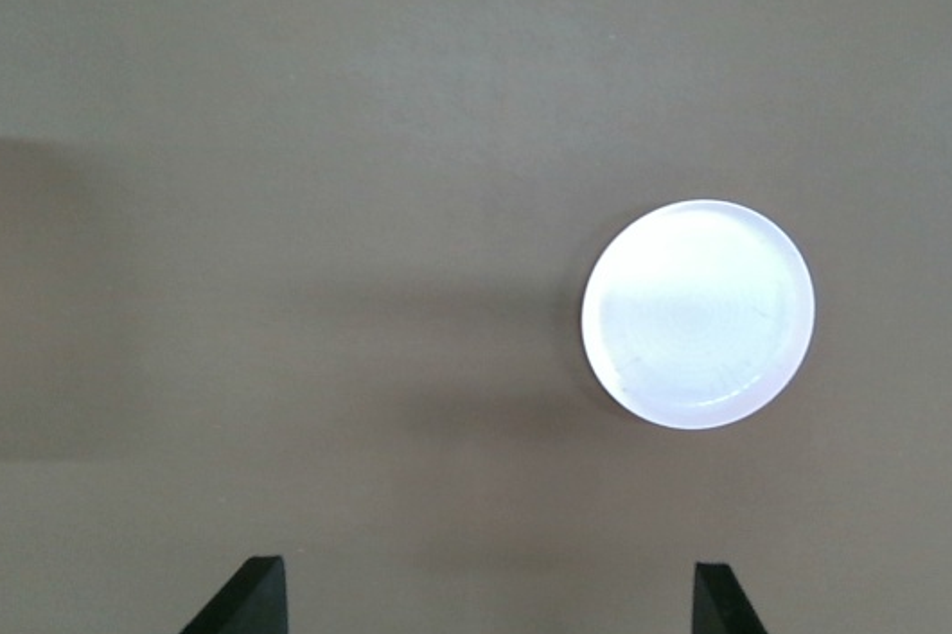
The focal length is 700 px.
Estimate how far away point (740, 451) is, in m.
0.594
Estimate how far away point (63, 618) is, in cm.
60.7
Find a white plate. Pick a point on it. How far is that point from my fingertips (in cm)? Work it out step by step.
Where the fingertips would meet: pixel (496, 579), depth ~ 16.4 cm
White plate: pixel (699, 306), depth ~ 56.2 cm
Forward = object depth - fingertip depth = 56.2 - 16.4 = 39.8 cm
Right of the fingertips ~ 13.8 cm
Down from the fingertips ~ -7.6 cm
Total distance = sqrt(forward**2 + right**2 + down**2) = sqrt(39.8**2 + 13.8**2 + (-7.6)**2) = 42.8 cm
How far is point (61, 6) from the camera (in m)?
0.504
